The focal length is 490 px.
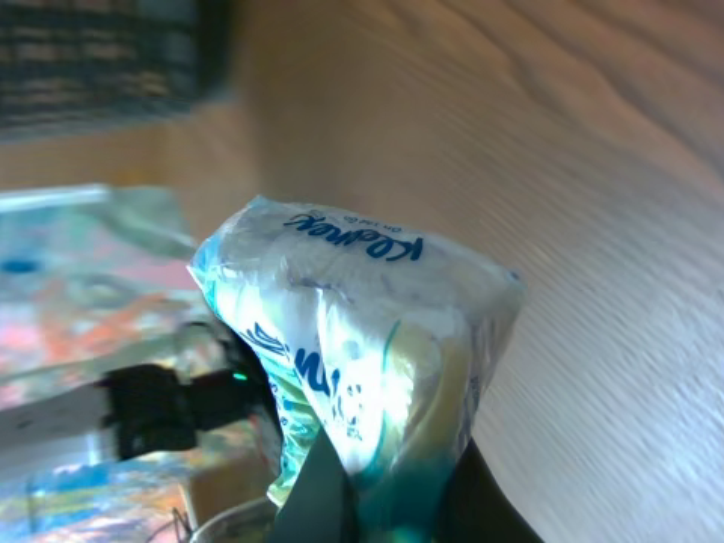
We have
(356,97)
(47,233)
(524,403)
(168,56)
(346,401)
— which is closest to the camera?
(346,401)

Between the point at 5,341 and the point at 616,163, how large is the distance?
3.912 ft

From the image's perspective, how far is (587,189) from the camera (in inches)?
6.99

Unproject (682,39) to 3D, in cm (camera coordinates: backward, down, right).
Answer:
(-14.1, -6.9, 9.5)

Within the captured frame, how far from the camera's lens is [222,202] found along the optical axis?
624 millimetres

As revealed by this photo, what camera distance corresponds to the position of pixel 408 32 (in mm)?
250

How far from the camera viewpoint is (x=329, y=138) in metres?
0.346

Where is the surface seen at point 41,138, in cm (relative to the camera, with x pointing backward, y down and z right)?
(-44.2, -11.9, -28.6)

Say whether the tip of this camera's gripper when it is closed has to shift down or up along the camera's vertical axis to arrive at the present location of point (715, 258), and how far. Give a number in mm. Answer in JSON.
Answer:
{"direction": "up", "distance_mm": 38}

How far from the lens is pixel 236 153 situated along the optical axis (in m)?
0.537

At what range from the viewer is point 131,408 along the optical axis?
1.603ft

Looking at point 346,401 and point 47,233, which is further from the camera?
point 47,233

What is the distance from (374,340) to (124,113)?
0.477 m

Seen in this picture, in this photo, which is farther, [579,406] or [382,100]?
[382,100]

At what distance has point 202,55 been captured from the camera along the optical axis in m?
0.465

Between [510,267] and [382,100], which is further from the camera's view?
[382,100]

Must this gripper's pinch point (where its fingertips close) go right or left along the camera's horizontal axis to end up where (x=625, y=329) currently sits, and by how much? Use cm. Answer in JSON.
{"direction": "right", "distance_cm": 9.3}

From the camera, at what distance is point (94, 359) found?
1.153 metres

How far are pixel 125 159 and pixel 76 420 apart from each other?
594mm

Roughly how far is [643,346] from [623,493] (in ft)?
0.208

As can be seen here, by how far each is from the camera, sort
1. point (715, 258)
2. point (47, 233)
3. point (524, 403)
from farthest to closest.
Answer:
1. point (47, 233)
2. point (524, 403)
3. point (715, 258)

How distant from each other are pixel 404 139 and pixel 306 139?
0.128m

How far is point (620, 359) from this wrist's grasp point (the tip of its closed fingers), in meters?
0.125

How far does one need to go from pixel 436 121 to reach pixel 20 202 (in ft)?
2.942

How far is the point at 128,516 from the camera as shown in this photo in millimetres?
1581

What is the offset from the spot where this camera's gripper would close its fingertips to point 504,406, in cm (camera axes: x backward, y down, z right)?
(-14.4, 3.2, 6.7)

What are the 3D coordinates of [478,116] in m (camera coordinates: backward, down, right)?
(-0.218, -0.069, 0.053)
